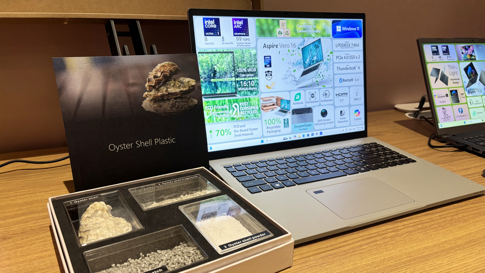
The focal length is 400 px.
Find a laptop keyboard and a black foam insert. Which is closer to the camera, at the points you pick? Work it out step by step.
Laptop keyboard: at (314, 167), depth ~ 69.3 cm
Black foam insert: at (154, 222), depth ~ 48.5 cm
Comparison: 48.5 < 69.3
Closer to the camera: black foam insert
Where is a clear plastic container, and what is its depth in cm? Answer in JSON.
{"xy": [225, 224], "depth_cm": 50.1}
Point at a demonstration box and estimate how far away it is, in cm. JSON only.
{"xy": [168, 228], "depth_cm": 47.5}
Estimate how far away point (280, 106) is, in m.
0.779
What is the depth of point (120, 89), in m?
0.601
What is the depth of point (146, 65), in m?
0.620
